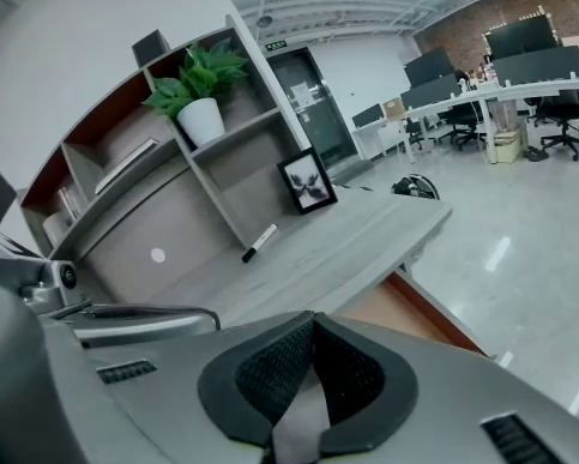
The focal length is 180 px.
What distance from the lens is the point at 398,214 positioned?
257mm

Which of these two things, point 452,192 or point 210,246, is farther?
point 452,192

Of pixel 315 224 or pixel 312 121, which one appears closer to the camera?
pixel 315 224

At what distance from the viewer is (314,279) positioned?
243 mm

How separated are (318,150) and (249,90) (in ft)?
9.66

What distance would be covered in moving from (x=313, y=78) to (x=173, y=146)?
3495 millimetres

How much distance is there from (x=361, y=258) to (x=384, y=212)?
0.372ft

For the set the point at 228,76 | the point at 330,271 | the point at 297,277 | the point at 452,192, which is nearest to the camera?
the point at 330,271

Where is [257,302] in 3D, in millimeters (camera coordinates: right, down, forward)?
(-50, 107, 268)

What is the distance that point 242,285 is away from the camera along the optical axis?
335mm

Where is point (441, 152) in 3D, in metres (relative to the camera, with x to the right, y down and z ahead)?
(2.193, -1.150, 1.935)

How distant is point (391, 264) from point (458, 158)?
2.56 meters

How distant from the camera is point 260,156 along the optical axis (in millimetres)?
542

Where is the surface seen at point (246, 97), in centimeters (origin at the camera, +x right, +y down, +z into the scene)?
(-14.5, -41.0, 47.8)

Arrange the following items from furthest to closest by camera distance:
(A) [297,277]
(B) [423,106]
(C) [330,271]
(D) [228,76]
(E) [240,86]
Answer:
(B) [423,106] → (E) [240,86] → (D) [228,76] → (A) [297,277] → (C) [330,271]

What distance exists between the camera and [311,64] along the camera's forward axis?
2.55 meters

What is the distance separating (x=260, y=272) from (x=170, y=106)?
16.12 inches

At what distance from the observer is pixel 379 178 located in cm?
234.6

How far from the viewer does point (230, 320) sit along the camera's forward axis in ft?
0.86

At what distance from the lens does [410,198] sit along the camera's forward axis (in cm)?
27.3

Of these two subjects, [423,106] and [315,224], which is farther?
[423,106]

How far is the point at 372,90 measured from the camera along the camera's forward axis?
2.71m

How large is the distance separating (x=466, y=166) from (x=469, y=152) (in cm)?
45.2
